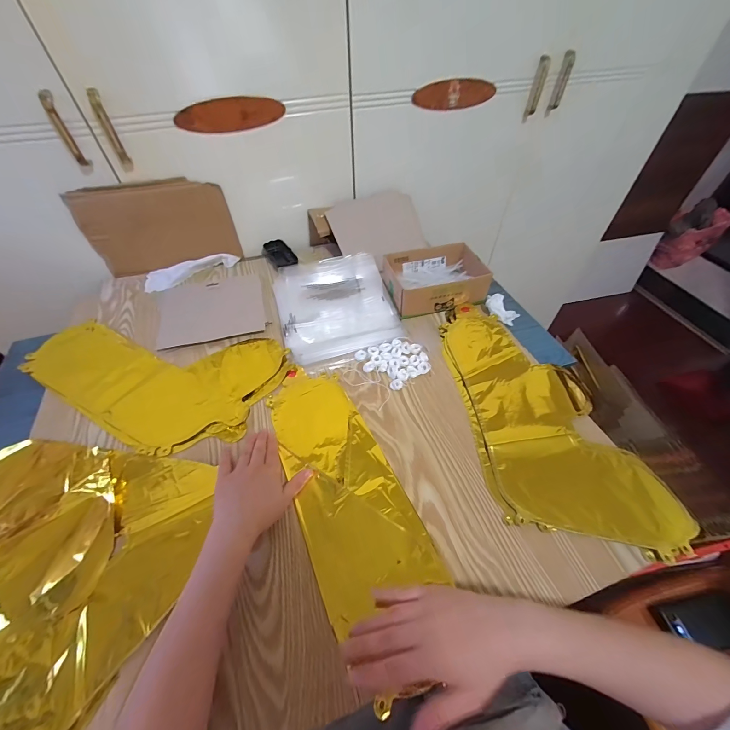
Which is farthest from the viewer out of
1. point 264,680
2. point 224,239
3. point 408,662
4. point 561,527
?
point 224,239

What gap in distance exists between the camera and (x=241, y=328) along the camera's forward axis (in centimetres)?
62.8

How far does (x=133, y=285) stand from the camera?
0.713m

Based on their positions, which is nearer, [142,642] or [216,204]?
[142,642]

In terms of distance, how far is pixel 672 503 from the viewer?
417 millimetres

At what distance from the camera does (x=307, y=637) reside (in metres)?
0.327

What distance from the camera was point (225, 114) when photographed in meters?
0.583

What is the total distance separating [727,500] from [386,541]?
2.668 feet

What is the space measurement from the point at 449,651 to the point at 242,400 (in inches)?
15.79

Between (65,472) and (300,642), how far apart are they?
0.391 metres

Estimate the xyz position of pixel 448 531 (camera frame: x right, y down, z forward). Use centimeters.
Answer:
(10.2, 20.3, 39.0)

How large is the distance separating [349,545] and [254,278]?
1.889 feet

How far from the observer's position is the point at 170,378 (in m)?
0.543

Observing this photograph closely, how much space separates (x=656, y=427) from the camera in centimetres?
77.8

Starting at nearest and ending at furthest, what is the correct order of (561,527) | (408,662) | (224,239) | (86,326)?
(408,662) < (561,527) < (86,326) < (224,239)

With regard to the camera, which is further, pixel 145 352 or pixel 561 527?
pixel 145 352

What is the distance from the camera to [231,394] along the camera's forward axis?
0.516m

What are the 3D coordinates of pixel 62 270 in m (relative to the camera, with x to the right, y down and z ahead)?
(-0.843, -0.262, 0.892)

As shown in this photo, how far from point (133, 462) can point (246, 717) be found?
1.048 feet

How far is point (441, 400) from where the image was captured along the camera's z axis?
1.682 feet

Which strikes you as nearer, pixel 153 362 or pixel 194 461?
pixel 194 461

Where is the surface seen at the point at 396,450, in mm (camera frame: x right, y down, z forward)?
(45, 122, 457)

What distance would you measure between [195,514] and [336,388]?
0.829 feet
